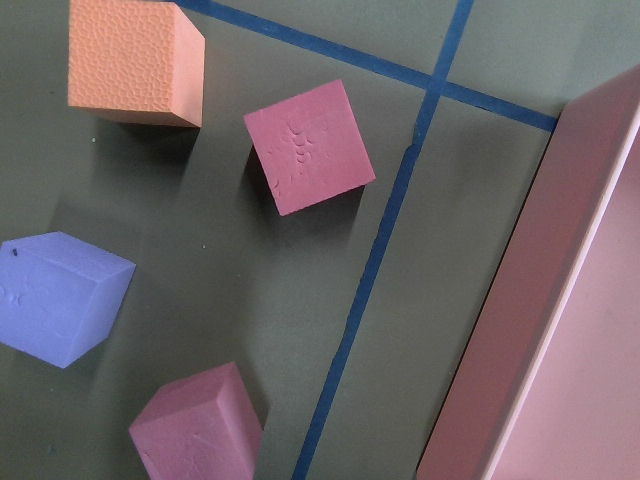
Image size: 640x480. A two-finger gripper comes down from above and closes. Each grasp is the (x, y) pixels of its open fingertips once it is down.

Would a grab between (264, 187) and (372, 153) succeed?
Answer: Yes

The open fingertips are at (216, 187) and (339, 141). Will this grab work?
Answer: No

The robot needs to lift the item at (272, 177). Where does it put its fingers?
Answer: [[252, 174], [371, 129]]

